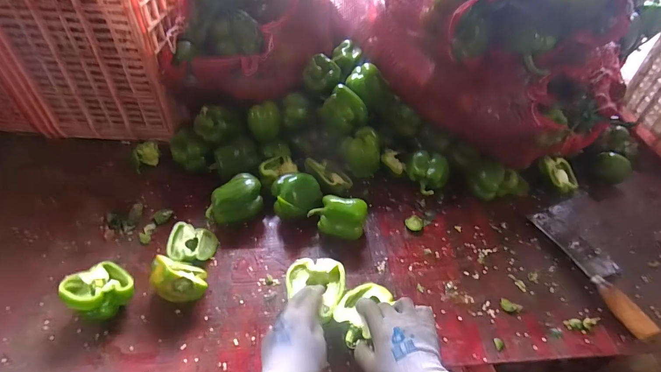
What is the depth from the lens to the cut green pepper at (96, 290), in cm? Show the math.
Edge pixels: (57, 290), (134, 290)
Real size across the view ≈ 10.7 cm
Size in the image = 134 - 57 = 77 px
Focal length ≈ 350 px
Distance from the camera = focal length × real size / size in the image = 350 × 10.7 / 77 = 48.6 cm
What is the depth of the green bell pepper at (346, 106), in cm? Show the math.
Edge pixels: (332, 91), (365, 124)
Real size across the view ≈ 9.1 cm
Size in the image = √((365 - 332)² + (124 - 91)²) = 47 px
Distance from the camera = focal length × real size / size in the image = 350 × 9.1 / 47 = 67.8 cm
